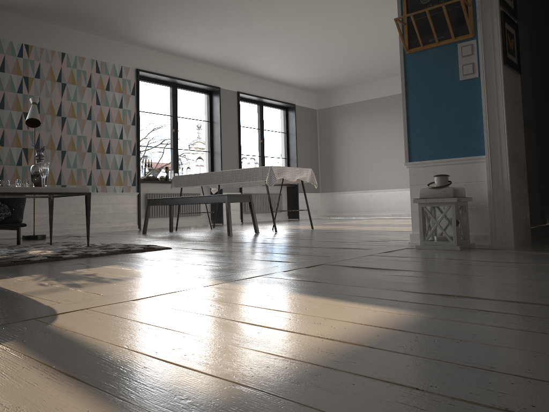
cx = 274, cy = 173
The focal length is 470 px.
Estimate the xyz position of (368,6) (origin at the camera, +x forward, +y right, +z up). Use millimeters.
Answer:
(6506, 1291, 2287)

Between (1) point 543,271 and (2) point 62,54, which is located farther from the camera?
(2) point 62,54

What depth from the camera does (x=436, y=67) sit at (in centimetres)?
338

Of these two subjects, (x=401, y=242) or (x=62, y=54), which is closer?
(x=401, y=242)

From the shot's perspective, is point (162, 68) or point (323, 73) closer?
point (162, 68)

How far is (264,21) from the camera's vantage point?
6901 millimetres

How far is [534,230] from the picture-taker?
4.56 m

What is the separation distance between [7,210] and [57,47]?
3153 millimetres

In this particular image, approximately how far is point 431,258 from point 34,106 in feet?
16.2

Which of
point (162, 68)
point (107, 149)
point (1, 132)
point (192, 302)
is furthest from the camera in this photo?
point (162, 68)

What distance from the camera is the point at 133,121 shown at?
766 cm

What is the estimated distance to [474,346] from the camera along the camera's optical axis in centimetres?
99

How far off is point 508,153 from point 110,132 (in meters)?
5.94

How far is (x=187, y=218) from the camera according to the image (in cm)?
871

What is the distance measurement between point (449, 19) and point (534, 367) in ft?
9.68

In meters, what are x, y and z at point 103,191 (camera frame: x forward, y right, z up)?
(7.20, -2.59, -0.28)

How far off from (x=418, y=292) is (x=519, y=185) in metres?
1.96

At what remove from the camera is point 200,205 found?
882 centimetres

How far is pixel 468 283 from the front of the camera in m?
1.73

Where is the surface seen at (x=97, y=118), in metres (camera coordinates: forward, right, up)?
(7.20, -2.69, 0.84)

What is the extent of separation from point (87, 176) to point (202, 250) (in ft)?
13.8

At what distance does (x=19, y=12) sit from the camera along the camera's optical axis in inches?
250

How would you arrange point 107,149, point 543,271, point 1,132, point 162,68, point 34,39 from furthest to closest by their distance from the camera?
point 162,68 → point 107,149 → point 34,39 → point 1,132 → point 543,271
